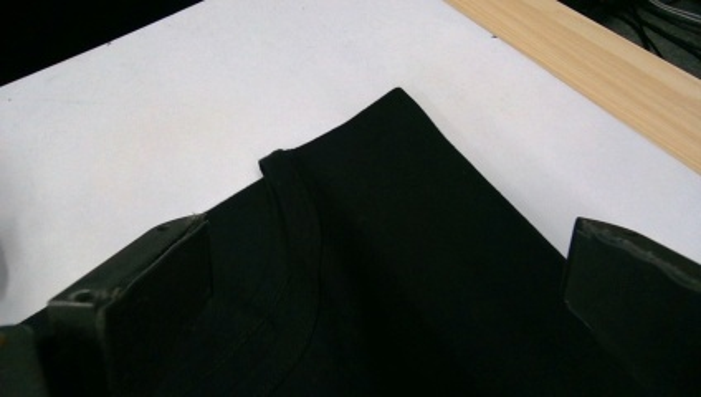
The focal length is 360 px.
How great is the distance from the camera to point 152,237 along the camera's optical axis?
0.247ft

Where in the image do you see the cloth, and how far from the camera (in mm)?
[397, 273], 182 mm

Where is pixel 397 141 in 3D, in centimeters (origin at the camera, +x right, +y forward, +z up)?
(3.0, 22.4, 3.5)

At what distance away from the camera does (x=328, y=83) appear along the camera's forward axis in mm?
260

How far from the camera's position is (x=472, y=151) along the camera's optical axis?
0.218m

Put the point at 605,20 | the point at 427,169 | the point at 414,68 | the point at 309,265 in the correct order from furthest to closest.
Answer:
the point at 605,20, the point at 414,68, the point at 427,169, the point at 309,265

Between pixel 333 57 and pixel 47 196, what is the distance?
0.716 ft

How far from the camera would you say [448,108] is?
0.777 ft

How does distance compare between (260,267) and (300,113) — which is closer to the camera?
(260,267)

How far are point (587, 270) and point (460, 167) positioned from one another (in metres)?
0.130

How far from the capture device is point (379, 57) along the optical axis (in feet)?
0.880

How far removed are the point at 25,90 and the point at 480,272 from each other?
37.3cm

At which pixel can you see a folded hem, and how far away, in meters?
(290, 177), 0.217 meters

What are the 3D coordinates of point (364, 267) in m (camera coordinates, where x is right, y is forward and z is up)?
(0.007, 0.185, -0.035)

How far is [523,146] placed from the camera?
0.216 metres

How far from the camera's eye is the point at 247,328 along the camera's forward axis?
6.94 inches

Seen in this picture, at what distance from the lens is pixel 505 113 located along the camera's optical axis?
230mm

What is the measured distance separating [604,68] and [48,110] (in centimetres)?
42.9

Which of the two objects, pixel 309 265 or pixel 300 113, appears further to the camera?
pixel 300 113
